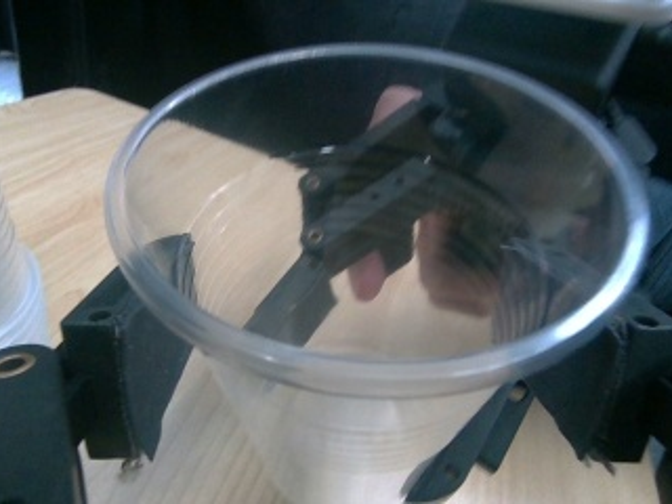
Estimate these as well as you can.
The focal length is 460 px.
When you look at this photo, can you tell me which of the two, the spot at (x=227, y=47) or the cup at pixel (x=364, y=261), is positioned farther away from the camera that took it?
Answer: the spot at (x=227, y=47)
